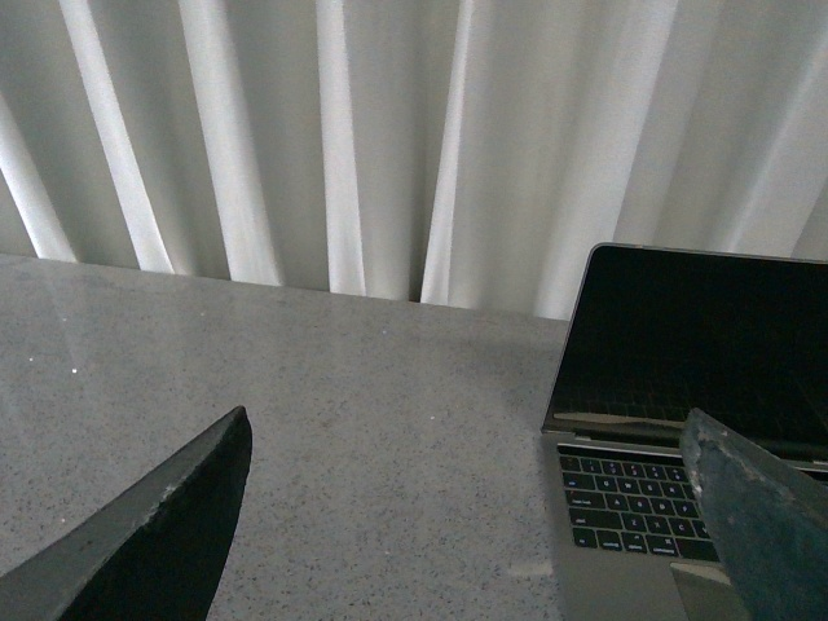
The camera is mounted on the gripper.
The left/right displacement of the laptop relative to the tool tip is 15.9 cm to the right.
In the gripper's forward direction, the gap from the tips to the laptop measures 21.3 cm.
